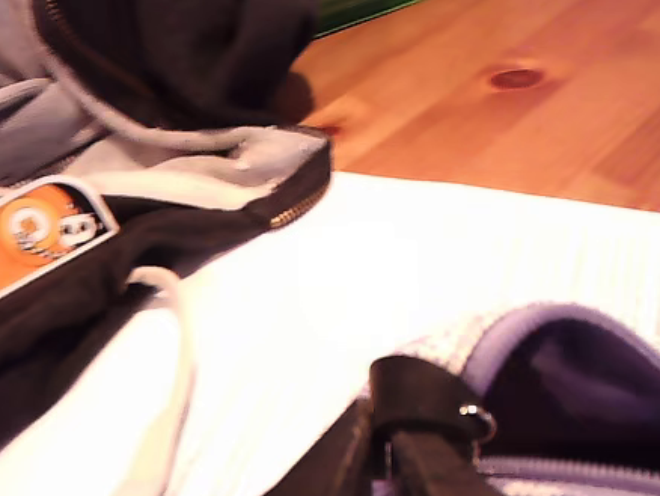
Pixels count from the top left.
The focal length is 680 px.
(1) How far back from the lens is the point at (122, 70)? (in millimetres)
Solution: 328 mm
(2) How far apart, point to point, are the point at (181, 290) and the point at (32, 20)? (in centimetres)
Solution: 14.5 cm
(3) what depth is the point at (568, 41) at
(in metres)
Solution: 0.386 m
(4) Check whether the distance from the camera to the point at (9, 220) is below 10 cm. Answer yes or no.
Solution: No
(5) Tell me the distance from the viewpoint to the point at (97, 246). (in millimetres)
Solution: 300 mm
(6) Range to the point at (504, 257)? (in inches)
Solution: 10.8 in
